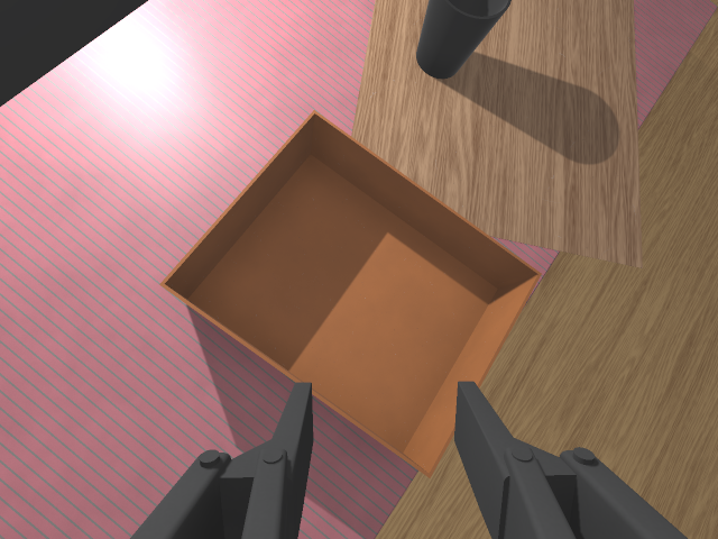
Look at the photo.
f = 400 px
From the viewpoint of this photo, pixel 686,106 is 164.2 cm away.
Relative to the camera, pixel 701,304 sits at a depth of 143.1 cm.
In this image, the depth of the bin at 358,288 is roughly 41.2 cm.
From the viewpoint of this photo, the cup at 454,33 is 41.6 cm away.
